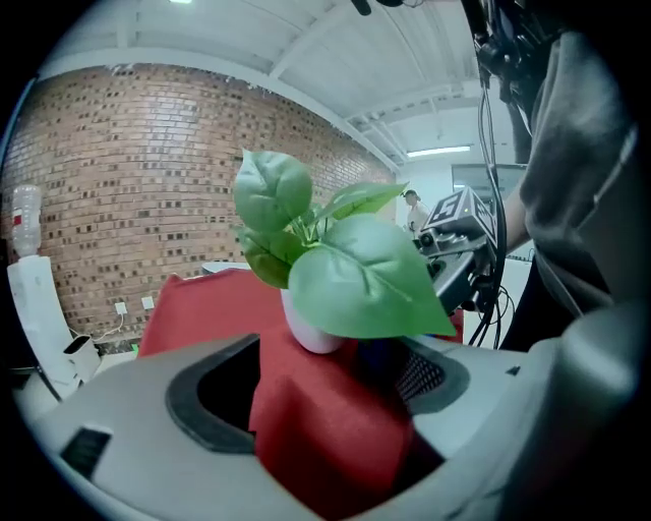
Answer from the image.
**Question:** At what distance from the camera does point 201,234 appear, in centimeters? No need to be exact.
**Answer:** 116 cm.

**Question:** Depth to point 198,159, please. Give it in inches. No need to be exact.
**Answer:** 40 in.

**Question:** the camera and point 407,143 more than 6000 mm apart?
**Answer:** Nope.

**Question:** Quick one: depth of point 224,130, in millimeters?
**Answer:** 1105 mm.

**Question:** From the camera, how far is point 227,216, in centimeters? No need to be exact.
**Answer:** 131 cm.

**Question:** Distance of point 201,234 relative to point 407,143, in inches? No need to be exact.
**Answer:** 178 in.

